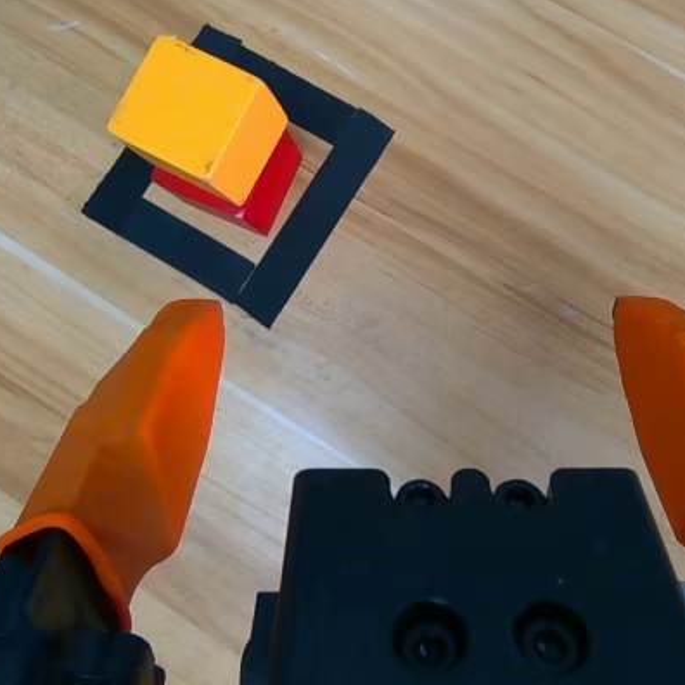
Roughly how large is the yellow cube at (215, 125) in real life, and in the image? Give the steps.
Physical span ≈ 5.2 cm
Edges: (133, 81), (270, 155)
Apparent span = √((270 − 133)² + (155 − 81)²) = 156 px
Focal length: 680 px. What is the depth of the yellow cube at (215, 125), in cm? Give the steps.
Depth = focal length × physical span ÷ apparent span = 680 × 5.2 ÷ 156 = 22.7 cm
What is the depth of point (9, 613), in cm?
7.4
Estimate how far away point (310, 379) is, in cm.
28.8
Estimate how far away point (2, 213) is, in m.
0.304
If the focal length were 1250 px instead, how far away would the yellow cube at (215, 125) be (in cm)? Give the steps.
Depth = focal length × physical span ÷ apparent span = 1250 × 5.2 ÷ 156 = 41.7 cm
